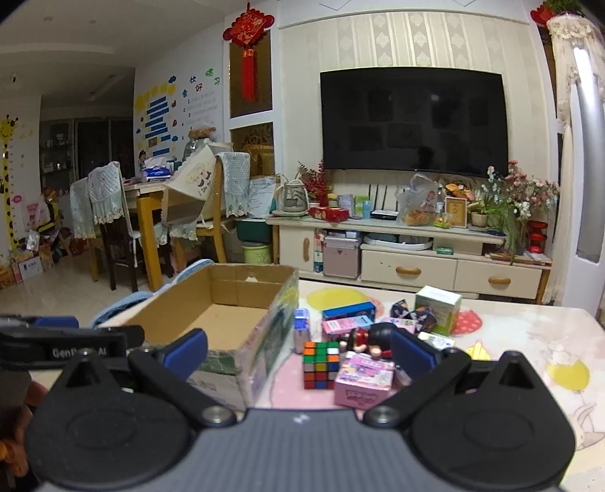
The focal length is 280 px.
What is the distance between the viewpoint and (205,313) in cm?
57.2

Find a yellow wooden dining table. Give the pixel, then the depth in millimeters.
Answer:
(146, 212), 1547 millimeters

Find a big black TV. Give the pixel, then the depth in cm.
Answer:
(414,120), 140.2 cm

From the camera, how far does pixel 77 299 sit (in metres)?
1.602

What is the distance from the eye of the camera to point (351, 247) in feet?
4.871

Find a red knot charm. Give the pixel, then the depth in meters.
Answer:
(247,33), 1.579 meters

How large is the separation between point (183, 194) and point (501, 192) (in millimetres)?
1878

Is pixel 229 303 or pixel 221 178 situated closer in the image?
pixel 229 303

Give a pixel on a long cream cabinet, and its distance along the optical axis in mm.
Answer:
(408, 264), 1389 mm

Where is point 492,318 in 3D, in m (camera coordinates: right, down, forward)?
(0.400, 0.114, 0.482)

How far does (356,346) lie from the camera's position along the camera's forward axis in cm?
38.4

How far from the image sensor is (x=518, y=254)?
119.8 cm

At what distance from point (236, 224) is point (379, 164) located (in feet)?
3.333

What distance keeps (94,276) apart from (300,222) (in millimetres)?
1821

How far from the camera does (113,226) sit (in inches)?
59.69

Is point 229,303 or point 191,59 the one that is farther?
point 191,59

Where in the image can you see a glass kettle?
(294, 198)

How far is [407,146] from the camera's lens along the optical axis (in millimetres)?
1469

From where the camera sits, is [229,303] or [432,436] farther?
[229,303]

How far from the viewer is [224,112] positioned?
1913mm

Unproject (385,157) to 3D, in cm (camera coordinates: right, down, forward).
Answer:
(50.4, -63.7, 154.4)

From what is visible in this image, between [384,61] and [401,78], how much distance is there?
18.8 cm
